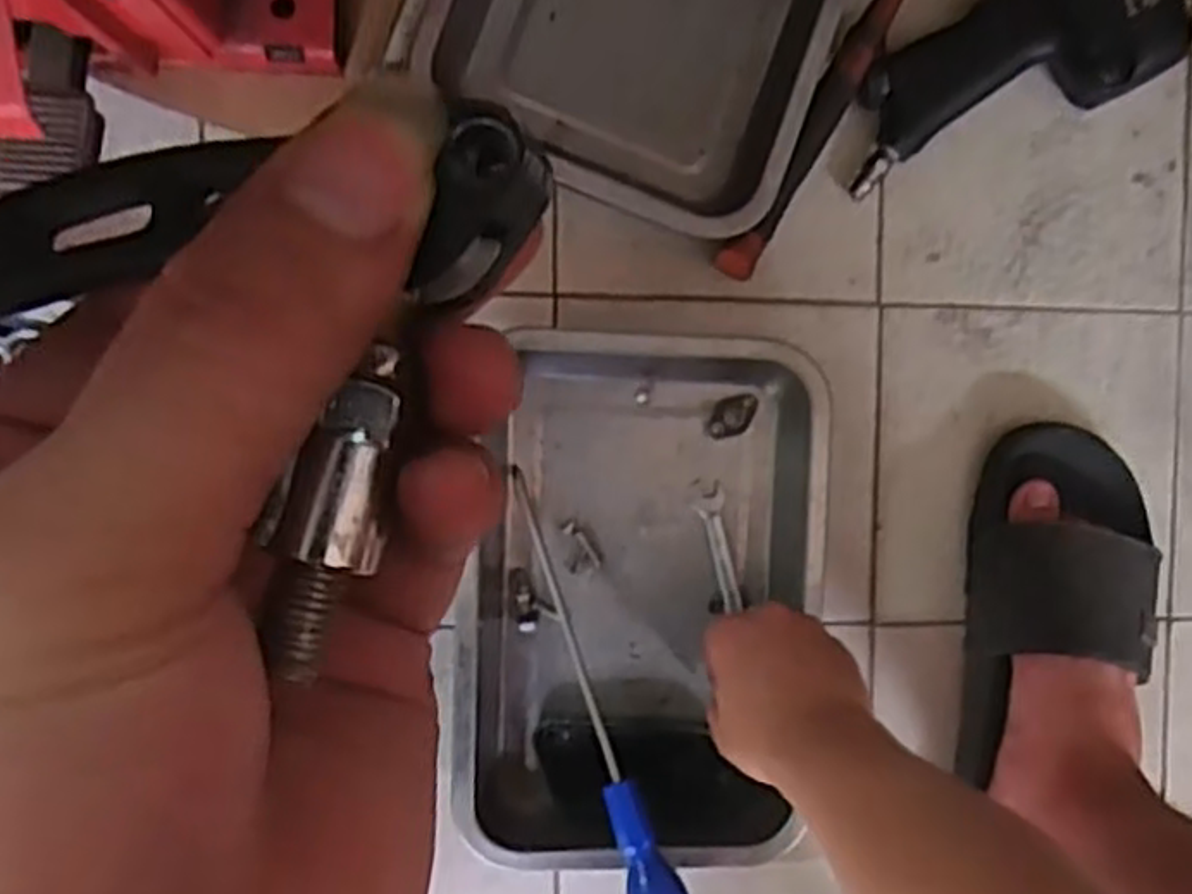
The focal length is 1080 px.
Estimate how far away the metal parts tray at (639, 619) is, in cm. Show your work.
Endpoints: (656, 336), (617, 866)
Real size ≈ 31.8 cm
Size in the image = sqrt((656 - 617)^2 + (866 - 336)^2) = 531 px
Depth = focal length * real size / size in the image = 1080 * 31.8 / 531 = 64.7 cm
